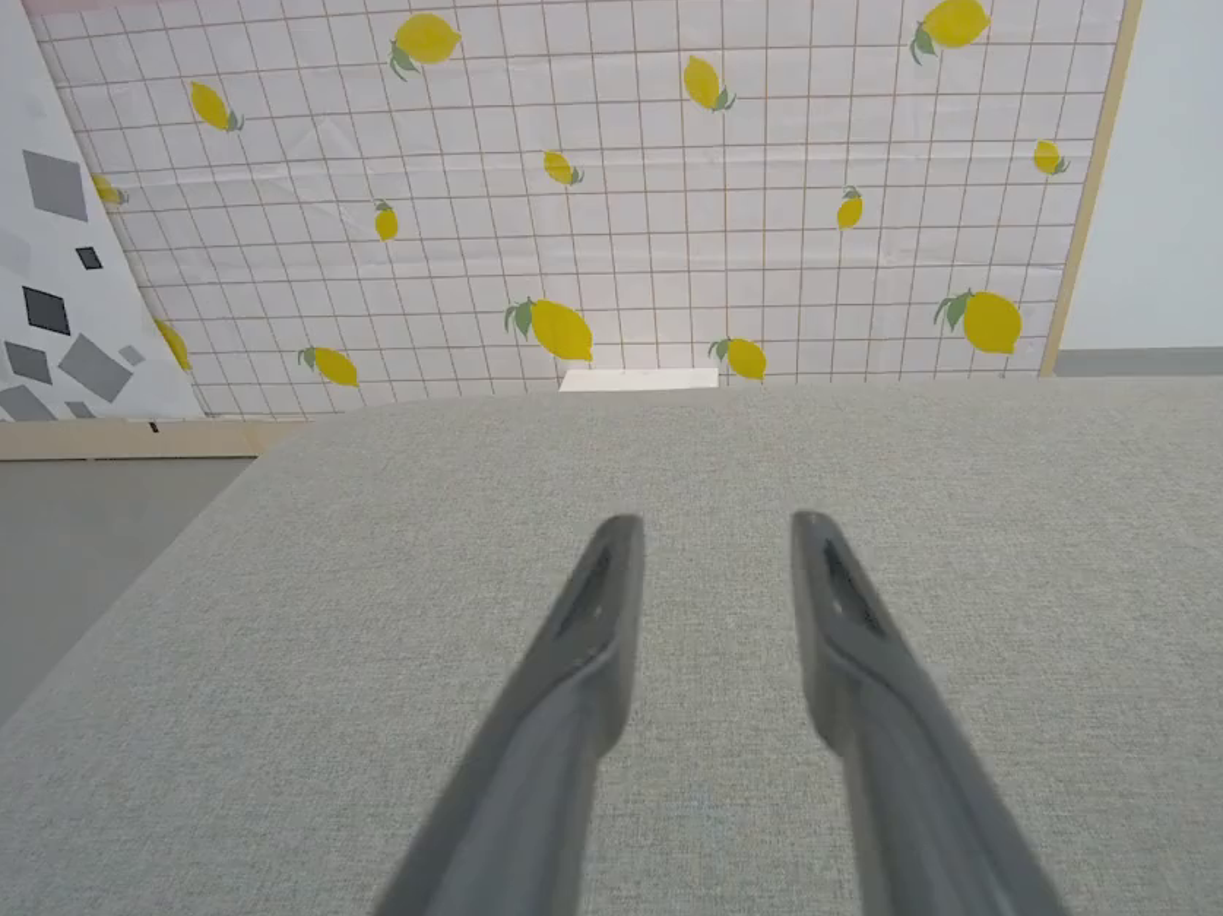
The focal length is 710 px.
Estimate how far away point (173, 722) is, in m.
0.278
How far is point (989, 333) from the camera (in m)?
0.961
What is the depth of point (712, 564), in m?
0.324
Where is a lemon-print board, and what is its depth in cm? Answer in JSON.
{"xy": [459, 187], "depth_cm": 86.6}
